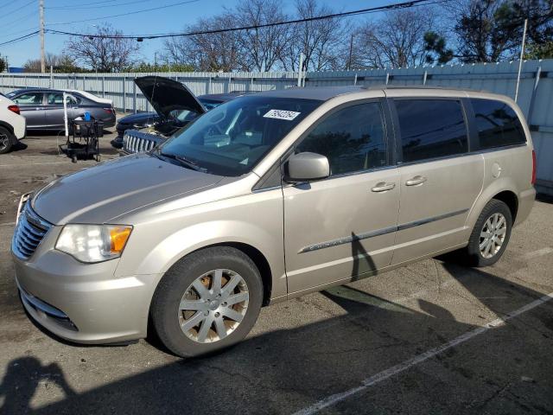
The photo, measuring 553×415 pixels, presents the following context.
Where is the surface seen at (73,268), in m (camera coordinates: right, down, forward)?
(-1.15, 0.34, 2.66)

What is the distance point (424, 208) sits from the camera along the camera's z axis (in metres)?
4.03

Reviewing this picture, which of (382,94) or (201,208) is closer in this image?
(201,208)

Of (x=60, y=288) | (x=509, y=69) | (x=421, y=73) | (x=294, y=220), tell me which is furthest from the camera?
(x=421, y=73)

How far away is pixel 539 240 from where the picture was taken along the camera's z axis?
6.09m

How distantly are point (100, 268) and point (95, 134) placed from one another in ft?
27.0

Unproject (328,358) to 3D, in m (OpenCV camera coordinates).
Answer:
(0.35, 1.02, 3.17)

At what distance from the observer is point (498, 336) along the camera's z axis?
3.57 m

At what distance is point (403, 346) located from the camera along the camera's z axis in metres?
3.37

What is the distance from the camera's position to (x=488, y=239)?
4.86 metres

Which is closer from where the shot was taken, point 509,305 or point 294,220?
point 294,220

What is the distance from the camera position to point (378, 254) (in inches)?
150

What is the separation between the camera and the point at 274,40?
160 feet

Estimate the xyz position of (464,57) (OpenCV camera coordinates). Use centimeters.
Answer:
(1343, -1071, 3356)

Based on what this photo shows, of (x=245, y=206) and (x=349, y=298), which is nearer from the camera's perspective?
(x=245, y=206)

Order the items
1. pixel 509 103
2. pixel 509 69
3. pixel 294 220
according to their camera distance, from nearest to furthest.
1. pixel 294 220
2. pixel 509 103
3. pixel 509 69

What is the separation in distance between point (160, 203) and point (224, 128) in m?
1.38

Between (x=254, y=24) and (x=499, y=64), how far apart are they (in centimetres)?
4218

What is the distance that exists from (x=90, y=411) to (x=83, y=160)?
909 centimetres

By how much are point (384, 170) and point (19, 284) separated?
9.02 ft

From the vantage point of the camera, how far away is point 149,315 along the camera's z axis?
289 centimetres

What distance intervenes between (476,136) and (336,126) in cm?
172

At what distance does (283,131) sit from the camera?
342 centimetres
